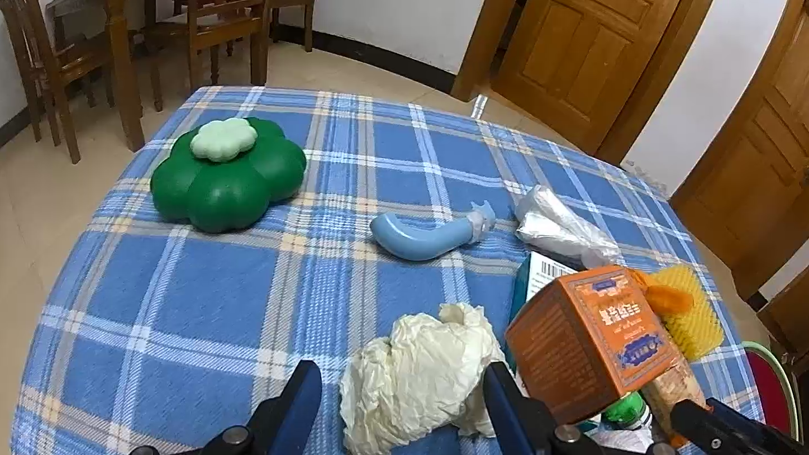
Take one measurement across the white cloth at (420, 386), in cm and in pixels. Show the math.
True span ≈ 4.1 cm
Edges: (401, 316), (432, 429)
Apparent span = √((432 - 401)² + (429 - 316)²) = 117 px
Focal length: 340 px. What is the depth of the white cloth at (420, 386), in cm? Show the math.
Distance = focal length × true span / apparent span = 340 × 4.1 / 117 = 11.9 cm
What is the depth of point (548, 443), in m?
0.074
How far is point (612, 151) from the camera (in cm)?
148.5
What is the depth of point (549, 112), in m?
1.755
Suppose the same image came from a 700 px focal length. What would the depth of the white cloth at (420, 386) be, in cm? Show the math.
Distance = focal length × true span / apparent span = 700 × 4.1 / 117 = 24.5 cm
